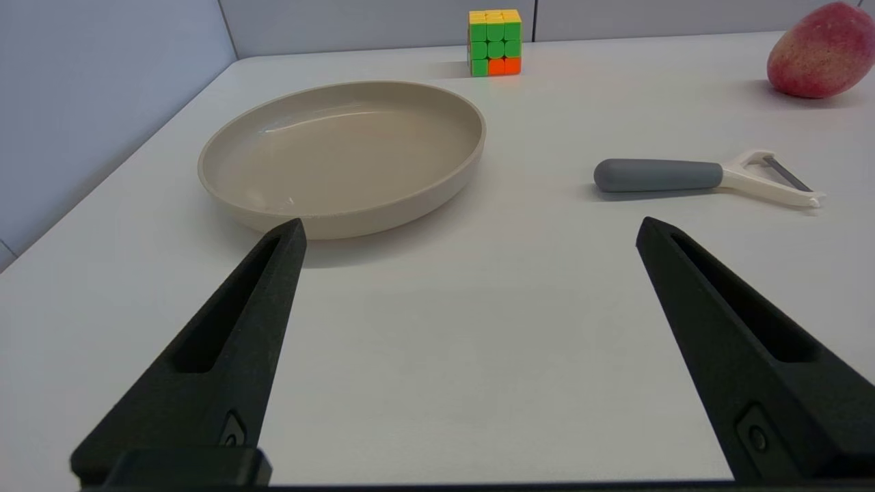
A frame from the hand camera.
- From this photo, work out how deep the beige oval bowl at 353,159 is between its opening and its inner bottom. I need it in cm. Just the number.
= 3
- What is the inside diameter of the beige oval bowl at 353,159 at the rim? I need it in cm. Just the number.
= 20
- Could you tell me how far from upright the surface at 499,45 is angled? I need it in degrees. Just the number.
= 1
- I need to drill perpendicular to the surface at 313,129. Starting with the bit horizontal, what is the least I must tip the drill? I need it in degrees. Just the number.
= 77
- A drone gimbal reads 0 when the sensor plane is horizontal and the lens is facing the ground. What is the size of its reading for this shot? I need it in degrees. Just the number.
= 49
